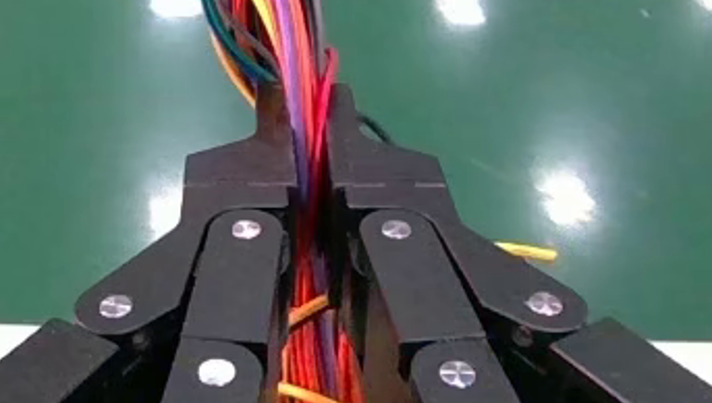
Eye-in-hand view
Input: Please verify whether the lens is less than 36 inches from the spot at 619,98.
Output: no
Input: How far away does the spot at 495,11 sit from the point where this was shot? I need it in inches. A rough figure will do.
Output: Roughly 86 inches.
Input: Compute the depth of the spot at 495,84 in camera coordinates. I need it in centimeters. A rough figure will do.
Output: I'd say 200 centimeters.
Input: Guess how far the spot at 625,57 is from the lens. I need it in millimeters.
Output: 2116 millimeters or so.
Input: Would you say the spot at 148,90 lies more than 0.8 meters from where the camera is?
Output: yes
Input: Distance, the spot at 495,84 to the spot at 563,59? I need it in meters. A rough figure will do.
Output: I get 0.20 meters.
